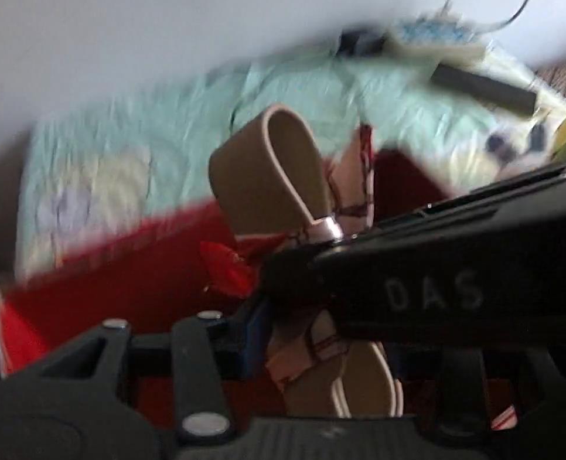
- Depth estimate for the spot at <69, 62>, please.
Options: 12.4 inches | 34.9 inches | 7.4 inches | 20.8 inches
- 20.8 inches
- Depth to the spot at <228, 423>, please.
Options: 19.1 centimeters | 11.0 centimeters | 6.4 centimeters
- 6.4 centimeters
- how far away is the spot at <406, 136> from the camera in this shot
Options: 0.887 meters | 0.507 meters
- 0.507 meters
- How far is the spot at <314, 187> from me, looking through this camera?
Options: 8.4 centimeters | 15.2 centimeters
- 15.2 centimeters
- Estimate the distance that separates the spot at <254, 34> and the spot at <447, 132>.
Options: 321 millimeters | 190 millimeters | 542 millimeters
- 321 millimeters
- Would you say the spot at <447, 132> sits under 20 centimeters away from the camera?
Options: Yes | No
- No
